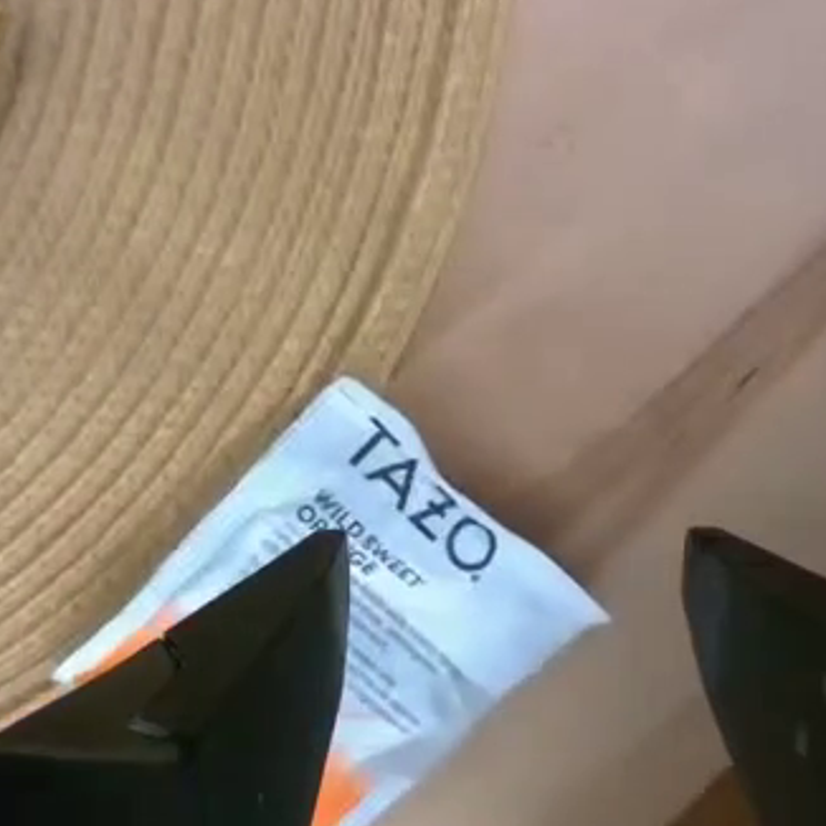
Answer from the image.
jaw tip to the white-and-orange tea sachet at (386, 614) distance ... 5 cm.
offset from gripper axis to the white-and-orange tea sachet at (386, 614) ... 2 cm to the left / 3 cm down.
